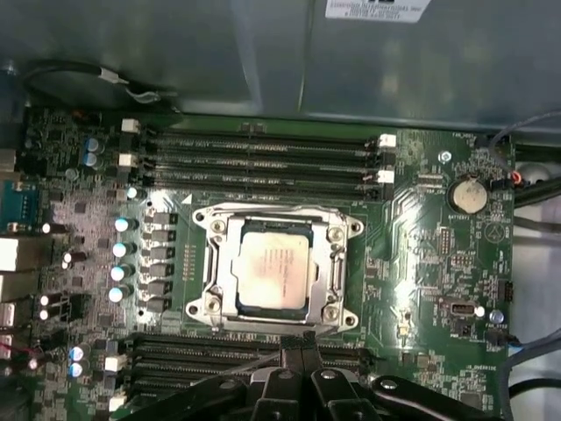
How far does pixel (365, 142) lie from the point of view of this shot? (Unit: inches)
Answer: I'd say 8.2 inches.
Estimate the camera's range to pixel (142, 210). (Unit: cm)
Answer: Pixel (142, 210) sits about 21.2 centimetres away.
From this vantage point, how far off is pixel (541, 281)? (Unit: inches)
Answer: I'd say 8.8 inches.
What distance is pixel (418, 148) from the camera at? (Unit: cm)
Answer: Around 21.2 centimetres.
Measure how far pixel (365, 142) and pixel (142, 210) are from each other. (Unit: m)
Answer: I'd say 0.141 metres.
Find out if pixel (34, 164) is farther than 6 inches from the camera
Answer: Yes.
